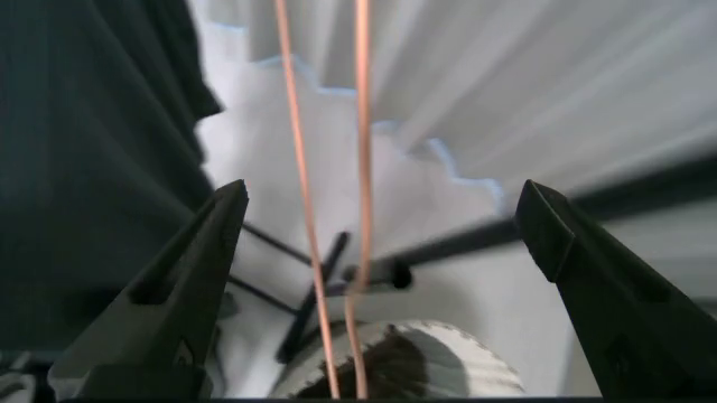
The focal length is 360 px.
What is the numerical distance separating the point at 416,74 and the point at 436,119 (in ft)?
0.590

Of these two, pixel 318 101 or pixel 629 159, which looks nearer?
pixel 629 159

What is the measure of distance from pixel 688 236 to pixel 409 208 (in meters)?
0.824

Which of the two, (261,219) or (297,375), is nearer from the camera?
(297,375)

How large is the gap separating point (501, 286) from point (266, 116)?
97.9 centimetres

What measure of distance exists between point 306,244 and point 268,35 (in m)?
0.649

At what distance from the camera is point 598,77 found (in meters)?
0.755

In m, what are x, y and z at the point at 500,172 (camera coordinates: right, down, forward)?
(0.484, -0.098, 1.217)

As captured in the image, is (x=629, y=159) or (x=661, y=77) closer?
(x=661, y=77)

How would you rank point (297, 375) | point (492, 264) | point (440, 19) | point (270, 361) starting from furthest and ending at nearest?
point (492, 264) → point (270, 361) → point (440, 19) → point (297, 375)

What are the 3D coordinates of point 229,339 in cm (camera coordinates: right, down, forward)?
(-35.0, 37.9, 99.1)

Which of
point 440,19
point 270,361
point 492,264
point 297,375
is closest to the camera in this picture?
point 297,375

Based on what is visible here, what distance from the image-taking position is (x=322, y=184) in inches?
45.86

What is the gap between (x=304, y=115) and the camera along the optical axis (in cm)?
121.1

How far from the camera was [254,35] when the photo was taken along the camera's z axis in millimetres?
1089

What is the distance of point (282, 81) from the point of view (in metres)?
1.200

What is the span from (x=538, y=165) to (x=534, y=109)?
0.231m

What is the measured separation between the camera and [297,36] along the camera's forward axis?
3.499ft

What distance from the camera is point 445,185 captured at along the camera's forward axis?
1296 mm

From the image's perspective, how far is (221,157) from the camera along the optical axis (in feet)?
3.584

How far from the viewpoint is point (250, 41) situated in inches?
44.57

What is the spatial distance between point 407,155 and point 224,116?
2.035 ft

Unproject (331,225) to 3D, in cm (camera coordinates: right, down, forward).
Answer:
(-8.0, 7.4, 113.9)
